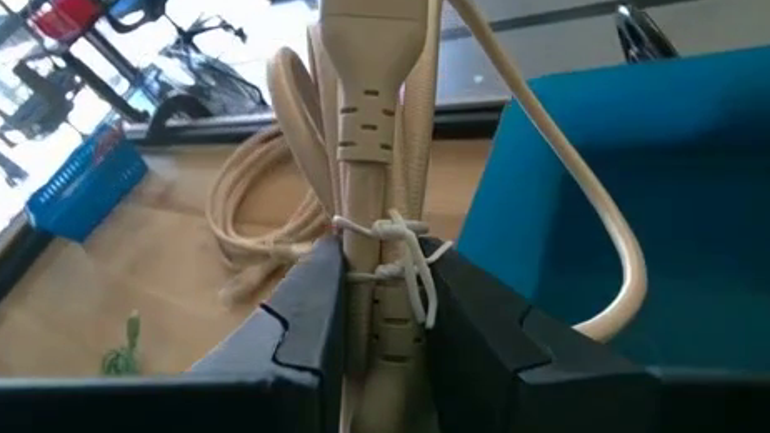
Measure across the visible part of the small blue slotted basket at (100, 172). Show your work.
Real size ≈ 14.0 cm
Edge pixels: (46, 230), (129, 143)
Apparent size = √((129 - 46)² + (230 - 143)²) = 120 px
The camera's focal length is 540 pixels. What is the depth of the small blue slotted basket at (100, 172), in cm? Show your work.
Distance = focal length × real size / apparent size = 540 × 14.0 / 120 = 63.0 cm
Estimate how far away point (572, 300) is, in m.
0.261
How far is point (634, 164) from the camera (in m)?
0.289
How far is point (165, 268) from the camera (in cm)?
51.9
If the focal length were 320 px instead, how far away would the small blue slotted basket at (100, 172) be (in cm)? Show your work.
Distance = focal length × real size / apparent size = 320 × 14.0 / 120 = 37.3 cm
